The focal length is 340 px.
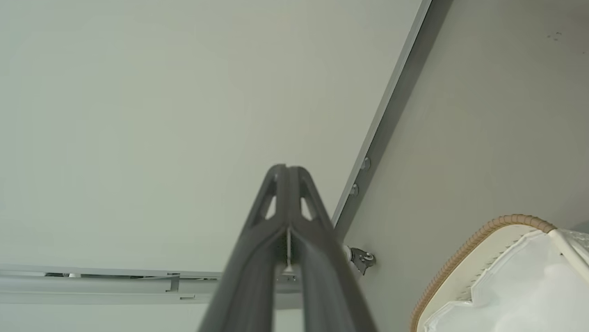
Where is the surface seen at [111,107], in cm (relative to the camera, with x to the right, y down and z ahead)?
(-38.3, -12.4, 69.7)

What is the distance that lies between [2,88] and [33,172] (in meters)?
0.20

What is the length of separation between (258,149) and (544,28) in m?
0.58

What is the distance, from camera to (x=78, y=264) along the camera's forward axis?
913 millimetres

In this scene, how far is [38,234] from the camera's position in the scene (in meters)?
0.83

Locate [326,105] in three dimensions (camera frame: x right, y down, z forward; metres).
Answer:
(0.075, -0.140, 0.787)

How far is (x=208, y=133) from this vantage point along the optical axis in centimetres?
77.7

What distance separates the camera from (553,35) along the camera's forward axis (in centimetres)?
52.8

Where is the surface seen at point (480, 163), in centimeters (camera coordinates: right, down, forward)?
(34.0, -0.4, 63.2)

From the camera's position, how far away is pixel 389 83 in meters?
0.78

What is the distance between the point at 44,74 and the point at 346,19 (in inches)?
23.70

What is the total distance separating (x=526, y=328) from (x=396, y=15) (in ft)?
1.93

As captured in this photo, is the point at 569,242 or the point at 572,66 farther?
the point at 572,66

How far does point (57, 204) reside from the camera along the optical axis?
2.599 feet

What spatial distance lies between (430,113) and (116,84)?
67.6cm

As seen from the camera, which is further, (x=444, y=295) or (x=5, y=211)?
(x=5, y=211)

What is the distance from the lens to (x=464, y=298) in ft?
1.60

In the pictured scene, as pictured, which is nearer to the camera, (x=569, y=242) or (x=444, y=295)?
(x=569, y=242)

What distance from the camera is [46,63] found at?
618 mm

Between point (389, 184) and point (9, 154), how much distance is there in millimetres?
890

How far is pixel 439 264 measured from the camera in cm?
69.2

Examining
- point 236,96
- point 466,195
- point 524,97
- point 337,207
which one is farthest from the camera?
point 337,207

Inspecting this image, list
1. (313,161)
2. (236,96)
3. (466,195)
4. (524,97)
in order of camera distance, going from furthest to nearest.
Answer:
(313,161), (236,96), (466,195), (524,97)
